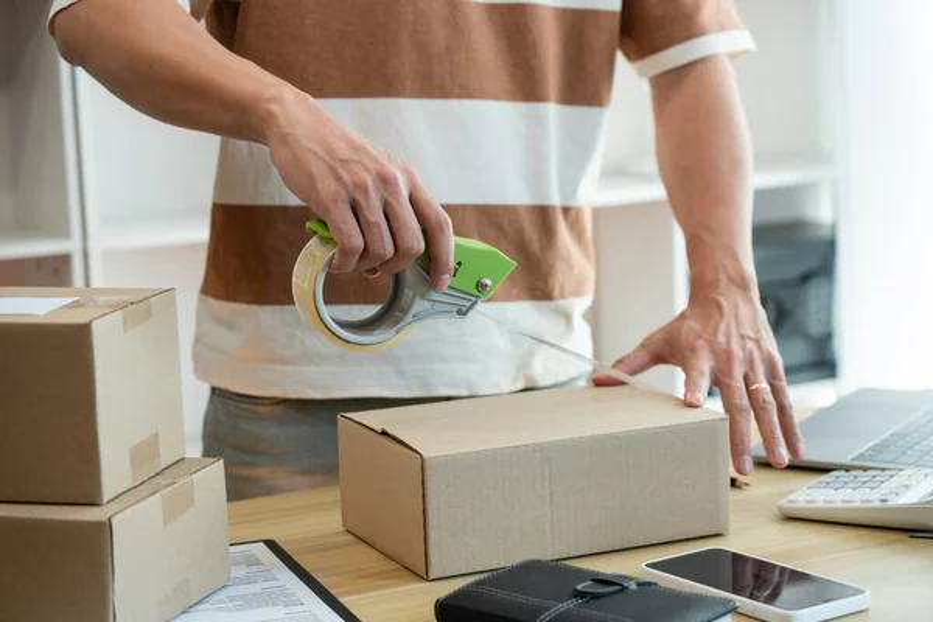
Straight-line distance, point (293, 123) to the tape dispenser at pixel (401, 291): 0.5 feet.
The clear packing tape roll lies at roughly 5.2 feet from the camera.
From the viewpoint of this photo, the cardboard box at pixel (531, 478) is 5.2 feet away.
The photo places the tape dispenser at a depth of 5.4 feet.
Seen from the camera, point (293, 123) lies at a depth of 5.2 feet.
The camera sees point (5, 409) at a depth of 4.7 feet.
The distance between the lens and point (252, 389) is 6.2 feet.
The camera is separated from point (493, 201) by 6.2 feet.
